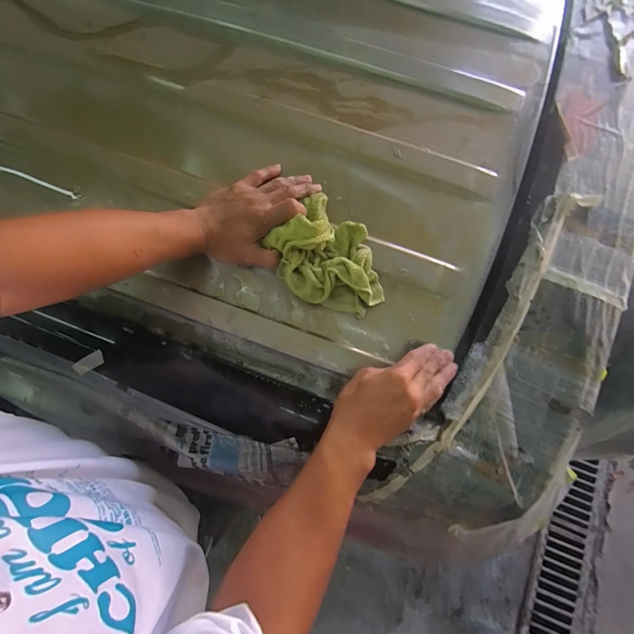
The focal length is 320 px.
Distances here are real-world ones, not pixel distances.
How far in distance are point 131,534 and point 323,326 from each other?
0.28m

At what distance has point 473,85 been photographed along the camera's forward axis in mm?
498

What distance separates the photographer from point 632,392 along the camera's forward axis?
766 millimetres

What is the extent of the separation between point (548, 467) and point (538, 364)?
122 millimetres

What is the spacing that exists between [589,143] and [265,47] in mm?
512

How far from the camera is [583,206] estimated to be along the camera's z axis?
1.464 ft

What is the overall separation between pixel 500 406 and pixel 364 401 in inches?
7.18

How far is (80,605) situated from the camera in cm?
18.3

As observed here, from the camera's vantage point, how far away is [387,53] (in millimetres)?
510

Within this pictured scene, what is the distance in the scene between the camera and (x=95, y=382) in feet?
1.49

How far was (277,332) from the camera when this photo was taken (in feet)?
1.39

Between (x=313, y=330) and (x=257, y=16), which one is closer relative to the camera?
(x=313, y=330)

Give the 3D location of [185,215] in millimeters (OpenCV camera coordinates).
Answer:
(-159, -123, 392)

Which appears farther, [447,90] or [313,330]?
[447,90]

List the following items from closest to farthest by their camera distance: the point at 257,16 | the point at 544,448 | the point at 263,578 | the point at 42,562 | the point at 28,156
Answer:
the point at 42,562 → the point at 263,578 → the point at 544,448 → the point at 28,156 → the point at 257,16

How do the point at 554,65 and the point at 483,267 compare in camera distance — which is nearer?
the point at 483,267

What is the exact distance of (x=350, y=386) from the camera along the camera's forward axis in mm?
368

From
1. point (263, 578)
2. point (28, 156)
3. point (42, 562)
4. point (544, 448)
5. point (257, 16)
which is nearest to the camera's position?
point (42, 562)

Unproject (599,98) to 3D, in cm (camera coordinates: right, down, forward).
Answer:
(44.1, -34.1, 50.4)

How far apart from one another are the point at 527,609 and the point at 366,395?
2157 millimetres

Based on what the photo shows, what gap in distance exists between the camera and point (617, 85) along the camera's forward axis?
510 millimetres

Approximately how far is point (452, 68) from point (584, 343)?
45.2 centimetres

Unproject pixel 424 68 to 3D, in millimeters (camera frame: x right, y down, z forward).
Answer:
(168, -388, 506)
